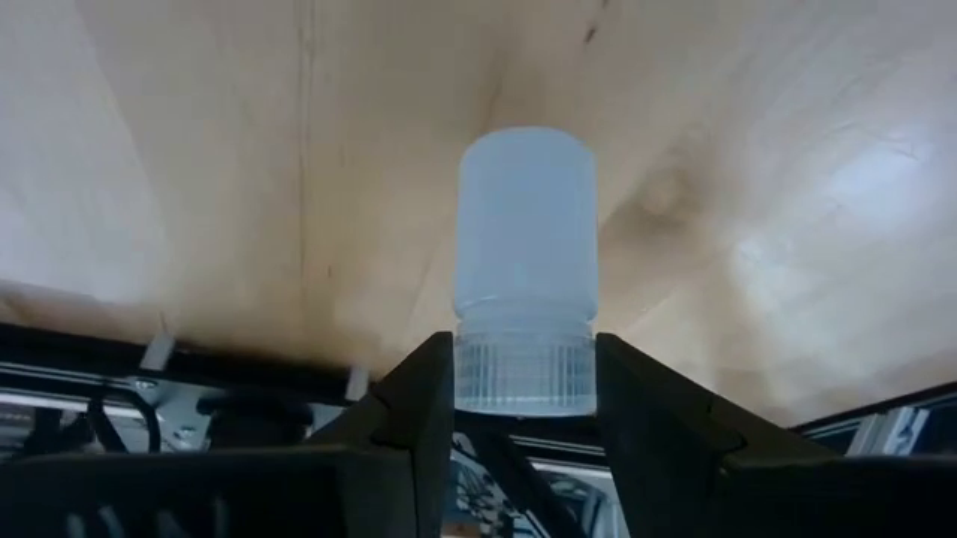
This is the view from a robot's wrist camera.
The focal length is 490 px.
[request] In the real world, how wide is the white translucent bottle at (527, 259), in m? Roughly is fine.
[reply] 0.03
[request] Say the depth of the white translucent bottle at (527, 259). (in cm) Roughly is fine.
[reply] 10
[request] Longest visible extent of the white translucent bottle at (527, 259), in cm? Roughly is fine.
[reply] 6
